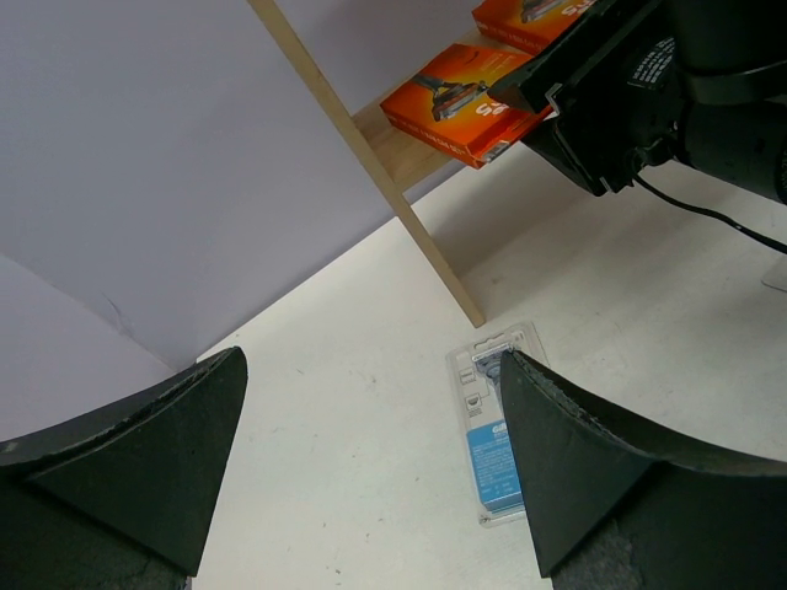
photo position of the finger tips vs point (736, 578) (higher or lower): higher
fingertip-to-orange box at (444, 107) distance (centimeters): 31.8
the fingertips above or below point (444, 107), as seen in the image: below
